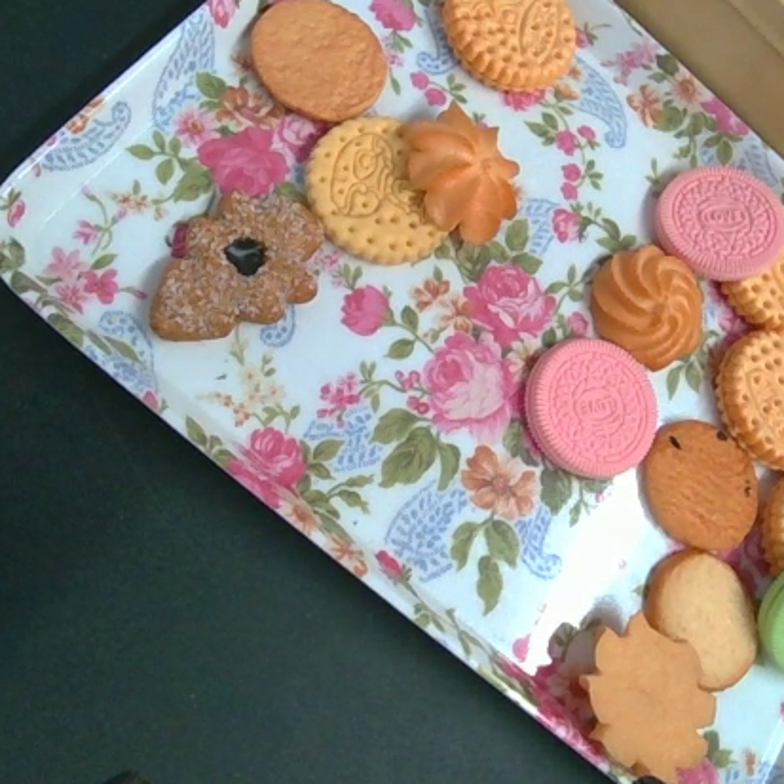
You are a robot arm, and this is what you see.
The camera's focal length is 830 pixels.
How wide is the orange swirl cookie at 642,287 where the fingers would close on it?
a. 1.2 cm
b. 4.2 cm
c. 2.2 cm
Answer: b
